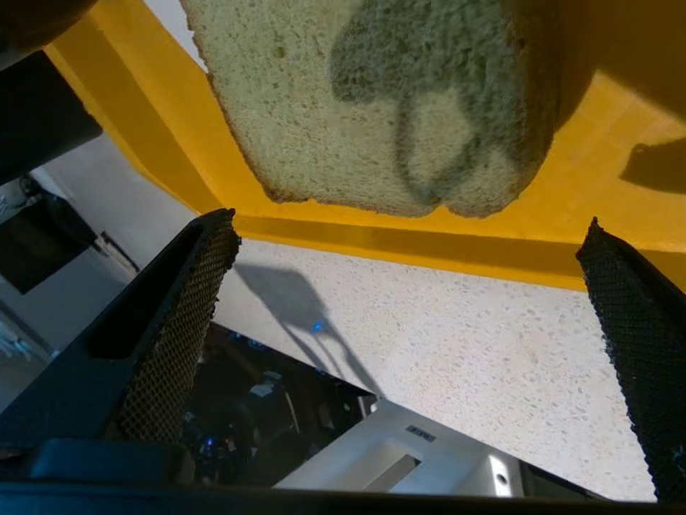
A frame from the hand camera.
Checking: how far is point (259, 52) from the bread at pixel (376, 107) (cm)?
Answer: 5 centimeters
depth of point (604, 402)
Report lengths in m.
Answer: 0.20 meters
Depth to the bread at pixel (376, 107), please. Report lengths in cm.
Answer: 13 centimeters
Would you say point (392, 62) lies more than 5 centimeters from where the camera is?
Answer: yes
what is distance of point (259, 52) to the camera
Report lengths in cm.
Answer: 15 centimeters
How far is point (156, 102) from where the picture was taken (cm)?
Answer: 31 centimeters
